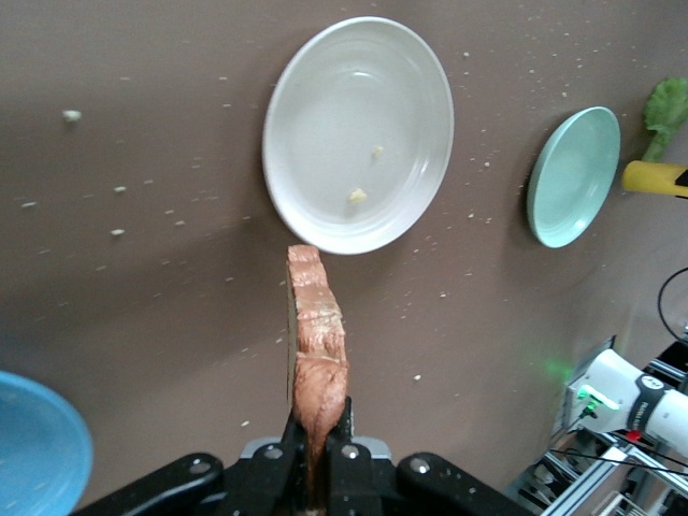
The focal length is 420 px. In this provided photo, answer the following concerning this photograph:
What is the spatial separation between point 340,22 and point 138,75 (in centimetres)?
15.0

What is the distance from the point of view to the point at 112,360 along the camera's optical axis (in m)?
0.330

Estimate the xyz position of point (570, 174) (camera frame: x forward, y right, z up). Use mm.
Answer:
(612, 329, 130)

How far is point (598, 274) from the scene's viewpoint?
0.822 metres

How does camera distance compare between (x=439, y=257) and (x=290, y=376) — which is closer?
(x=290, y=376)

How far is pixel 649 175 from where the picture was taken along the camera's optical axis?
2.228 feet

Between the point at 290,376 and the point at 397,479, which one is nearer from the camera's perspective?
the point at 397,479

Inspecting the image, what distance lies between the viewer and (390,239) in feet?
1.369

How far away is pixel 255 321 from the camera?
0.395 metres

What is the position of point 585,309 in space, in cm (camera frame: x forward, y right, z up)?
(84.7, 48.7, -9.5)

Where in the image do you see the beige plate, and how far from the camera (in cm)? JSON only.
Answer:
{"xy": [312, 151], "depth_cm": 35.0}

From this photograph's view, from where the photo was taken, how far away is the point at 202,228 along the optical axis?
1.090 feet

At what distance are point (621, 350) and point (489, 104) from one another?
37.09 inches

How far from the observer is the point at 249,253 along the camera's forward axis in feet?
1.195

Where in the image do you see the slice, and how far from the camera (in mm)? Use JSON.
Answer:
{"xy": [314, 355], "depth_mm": 147}

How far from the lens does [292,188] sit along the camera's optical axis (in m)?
0.351

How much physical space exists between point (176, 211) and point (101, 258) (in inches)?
2.45

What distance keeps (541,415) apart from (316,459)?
96.4 cm

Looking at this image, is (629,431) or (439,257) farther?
(629,431)
